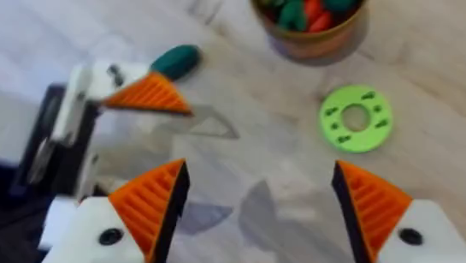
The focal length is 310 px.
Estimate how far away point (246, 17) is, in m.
0.46
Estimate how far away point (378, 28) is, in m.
0.43
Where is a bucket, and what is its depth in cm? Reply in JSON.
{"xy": [310, 31], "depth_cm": 37.0}
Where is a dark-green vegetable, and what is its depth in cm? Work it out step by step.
Location: (176, 59)
Edges: (168, 50), (186, 74)
Span in the image = sqrt((186 - 168)^2 + (74 - 50)^2) = 30 px
True span: about 4.0 cm
Distance from the camera = focal length * true span / span in the image = 310 * 4.0 / 30 = 41.3 cm
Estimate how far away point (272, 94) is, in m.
0.44
